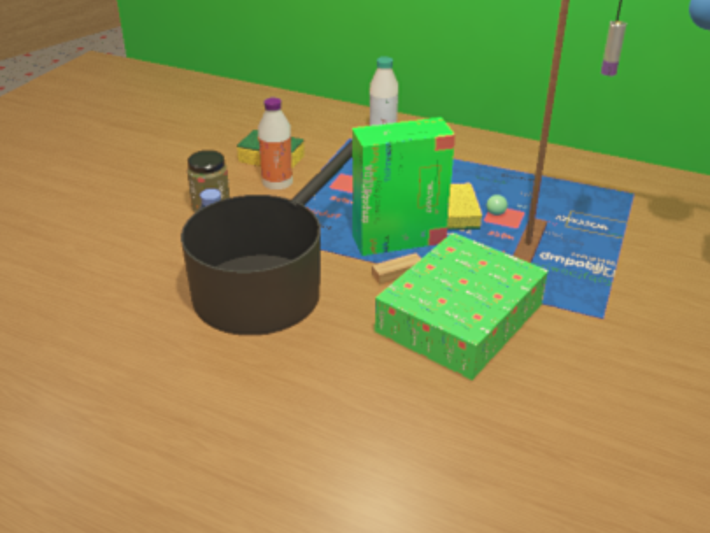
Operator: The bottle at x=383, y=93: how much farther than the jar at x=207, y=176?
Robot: 0.21 meters
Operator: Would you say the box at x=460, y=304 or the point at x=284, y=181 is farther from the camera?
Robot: The point at x=284, y=181
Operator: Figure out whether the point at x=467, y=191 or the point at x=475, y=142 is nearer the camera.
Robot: The point at x=467, y=191
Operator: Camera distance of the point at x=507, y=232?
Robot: 1.35 meters
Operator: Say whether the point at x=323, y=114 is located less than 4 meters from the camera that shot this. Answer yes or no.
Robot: Yes
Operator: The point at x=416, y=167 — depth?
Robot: 1.22 meters
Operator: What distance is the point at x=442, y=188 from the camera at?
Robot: 1.26 meters
